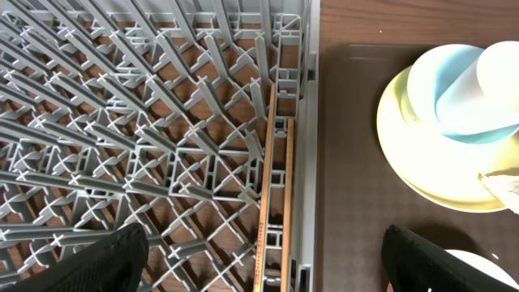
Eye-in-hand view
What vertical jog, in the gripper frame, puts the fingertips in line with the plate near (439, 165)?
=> For the arm to point straight at the plate near (439, 165), its up/down shift in the gripper's frame is 8.2 centimeters down.
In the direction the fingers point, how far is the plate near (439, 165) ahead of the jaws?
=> The plate near (439, 165): 19.4 centimeters.
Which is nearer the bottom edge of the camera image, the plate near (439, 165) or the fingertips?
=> The fingertips are closer to the bottom edge than the plate near (439, 165).
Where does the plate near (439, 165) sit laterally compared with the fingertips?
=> 20.8 centimeters to the right to line up with the plate near (439, 165).
